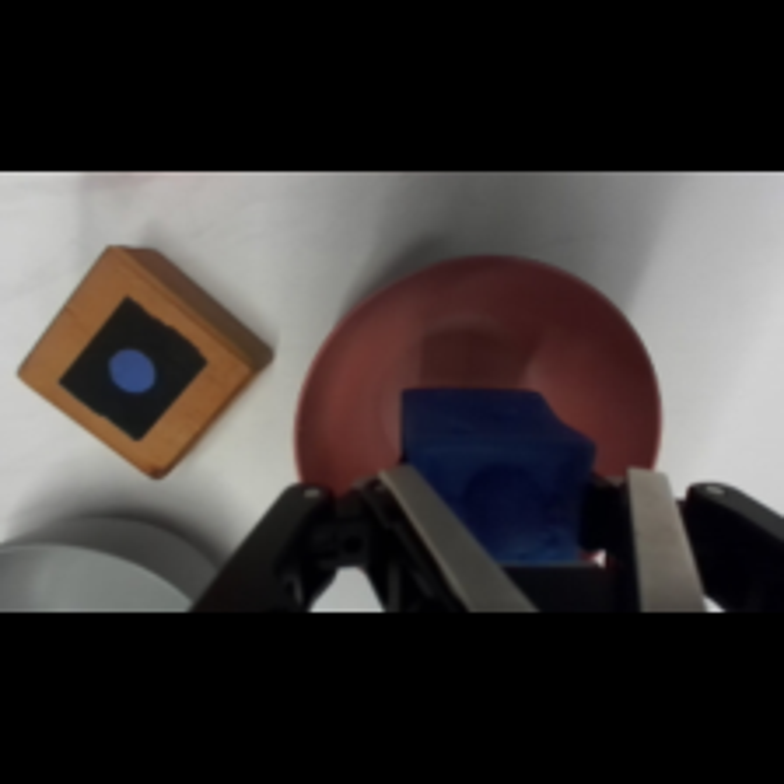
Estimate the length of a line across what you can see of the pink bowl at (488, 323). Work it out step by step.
Real size: about 15.6 cm
Opposite edges: (309, 380), (648, 359)
Size in pixels = sqrt((648 - 309)^2 + (380 - 359)^2) = 340 px
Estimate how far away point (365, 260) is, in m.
0.24
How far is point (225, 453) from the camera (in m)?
0.26
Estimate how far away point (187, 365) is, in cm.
21.1
